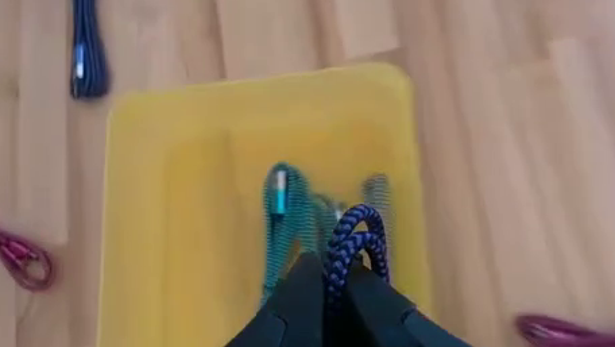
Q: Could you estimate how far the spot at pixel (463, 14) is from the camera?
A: 13.1 in.
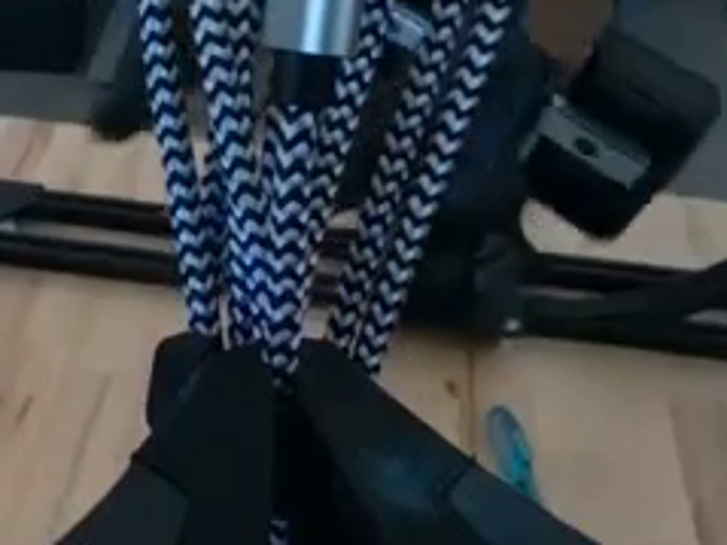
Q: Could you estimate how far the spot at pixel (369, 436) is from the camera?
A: 3.2 in.
